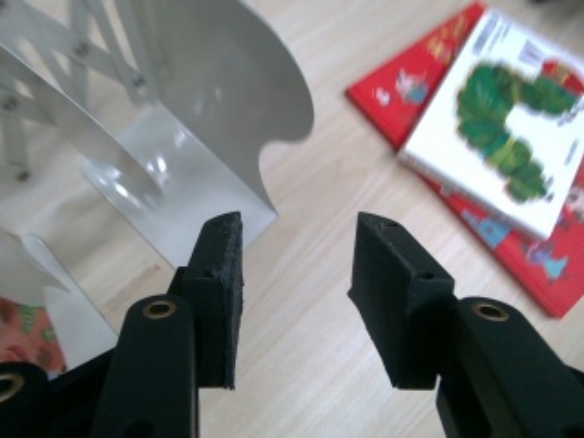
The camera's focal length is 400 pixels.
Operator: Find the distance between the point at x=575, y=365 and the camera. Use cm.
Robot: Somewhere near 31.3 cm.
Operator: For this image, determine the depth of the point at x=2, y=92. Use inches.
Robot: Roughly 7.7 in.
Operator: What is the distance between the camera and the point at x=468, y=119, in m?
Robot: Roughly 0.333 m from the viewpoint.
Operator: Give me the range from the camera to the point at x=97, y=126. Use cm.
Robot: About 15.8 cm.
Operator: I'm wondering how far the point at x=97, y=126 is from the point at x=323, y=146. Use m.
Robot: Best guess: 0.207 m.
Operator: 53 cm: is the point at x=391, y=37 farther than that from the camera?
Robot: no
